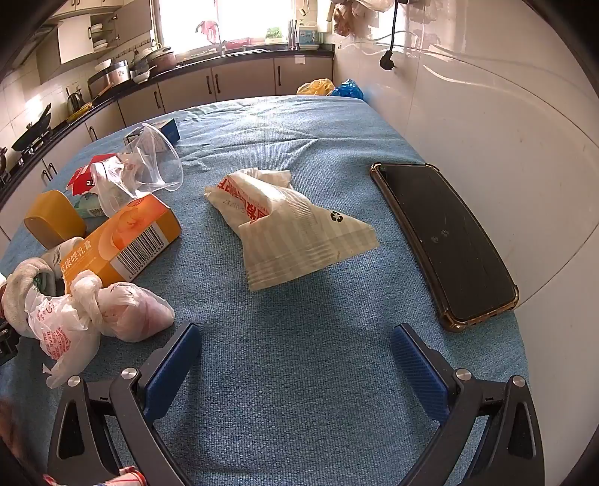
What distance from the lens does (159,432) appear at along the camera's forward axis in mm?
79

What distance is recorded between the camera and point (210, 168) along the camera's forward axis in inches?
8.37

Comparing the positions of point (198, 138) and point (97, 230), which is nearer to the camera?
point (97, 230)

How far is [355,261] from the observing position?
14.4cm

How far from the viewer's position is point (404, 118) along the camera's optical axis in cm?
42.0

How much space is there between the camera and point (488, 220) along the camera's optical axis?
0.238 meters

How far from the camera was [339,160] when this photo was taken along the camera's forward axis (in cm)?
21.6

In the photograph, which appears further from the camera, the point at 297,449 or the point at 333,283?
the point at 333,283

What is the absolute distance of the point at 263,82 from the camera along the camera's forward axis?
3.391 ft

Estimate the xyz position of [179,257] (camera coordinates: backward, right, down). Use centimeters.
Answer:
(-14.7, -8.0, -0.1)

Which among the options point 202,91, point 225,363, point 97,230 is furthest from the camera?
point 202,91

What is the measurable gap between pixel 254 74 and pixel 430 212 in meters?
1.351

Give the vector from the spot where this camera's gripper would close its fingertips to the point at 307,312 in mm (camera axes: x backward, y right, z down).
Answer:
(5, 6, -7)

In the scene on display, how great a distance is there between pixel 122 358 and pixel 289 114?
35.9 cm

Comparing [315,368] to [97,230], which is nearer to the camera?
[315,368]

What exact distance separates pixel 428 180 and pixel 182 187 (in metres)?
0.237

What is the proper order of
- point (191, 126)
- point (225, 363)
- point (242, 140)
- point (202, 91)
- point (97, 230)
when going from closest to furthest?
point (225, 363) → point (97, 230) → point (242, 140) → point (191, 126) → point (202, 91)

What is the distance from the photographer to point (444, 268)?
13.2 cm

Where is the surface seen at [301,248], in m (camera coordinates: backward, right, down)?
(-0.108, 0.003, -0.005)

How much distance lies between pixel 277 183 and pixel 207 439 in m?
0.172

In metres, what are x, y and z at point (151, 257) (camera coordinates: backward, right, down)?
(-0.142, -0.103, -0.001)

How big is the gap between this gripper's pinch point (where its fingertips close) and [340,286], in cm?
3.3

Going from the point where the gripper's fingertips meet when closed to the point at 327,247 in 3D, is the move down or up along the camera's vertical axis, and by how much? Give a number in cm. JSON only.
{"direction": "up", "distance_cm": 4.2}

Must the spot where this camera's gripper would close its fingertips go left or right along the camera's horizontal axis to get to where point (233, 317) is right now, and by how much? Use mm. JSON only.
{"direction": "left", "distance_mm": 36}

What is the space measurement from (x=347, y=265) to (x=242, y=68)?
1395 millimetres

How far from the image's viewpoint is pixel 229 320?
121mm
